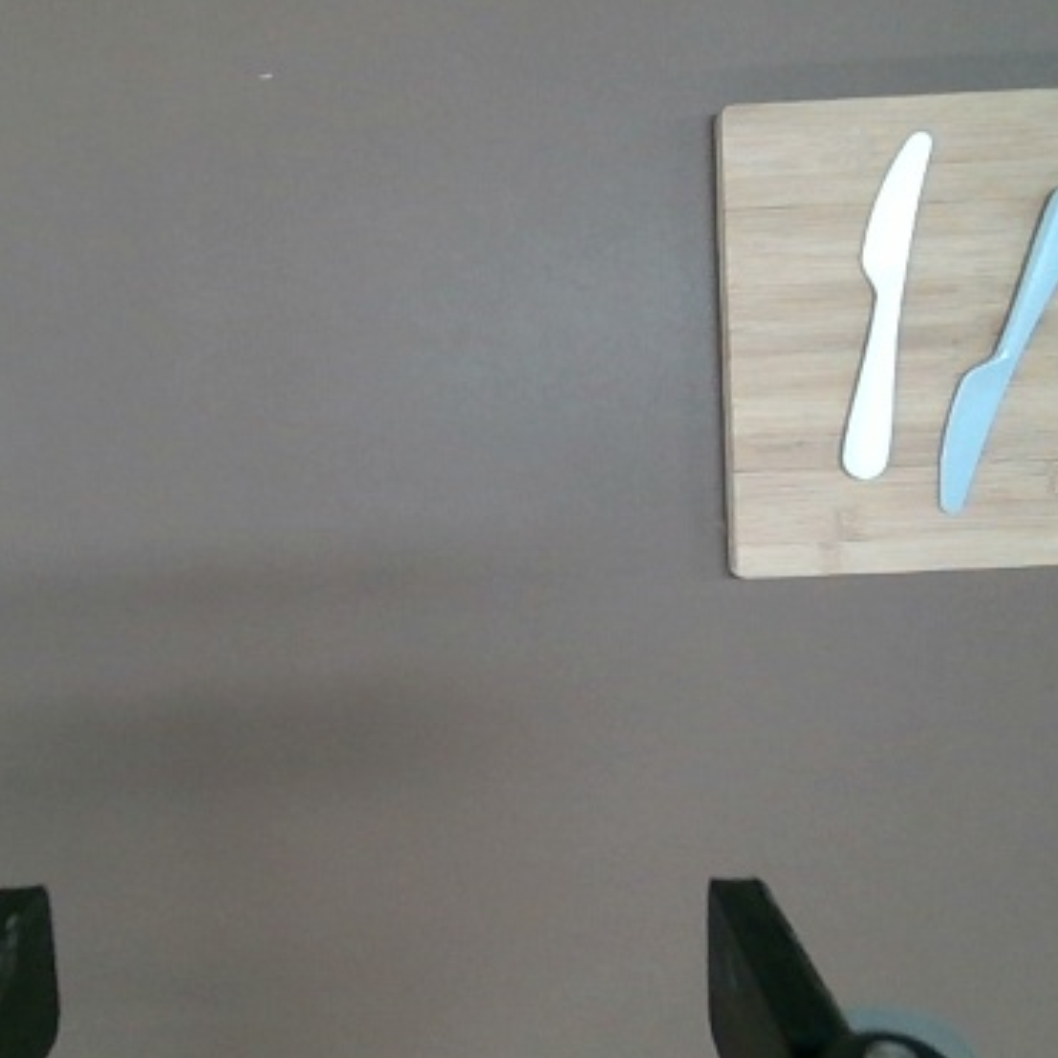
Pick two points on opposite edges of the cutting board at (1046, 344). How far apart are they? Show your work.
Actual size ≈ 24.0 cm
Edge pixels: (1035, 91), (1056, 567)
Size in the image = √((1056 − 1035)² + (567 − 91)²) = 476 px
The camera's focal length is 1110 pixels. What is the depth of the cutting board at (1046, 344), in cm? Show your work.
Distance from the camera = focal length × actual size / size in the image = 1110 × 24.0 / 476 = 56.0 cm
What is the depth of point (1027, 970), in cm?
59.5
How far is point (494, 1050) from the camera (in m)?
0.604
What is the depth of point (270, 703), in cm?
59.1
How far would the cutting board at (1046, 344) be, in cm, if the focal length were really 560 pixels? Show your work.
Distance from the camera = focal length × actual size / size in the image = 560 × 24.0 / 476 = 28.2 cm
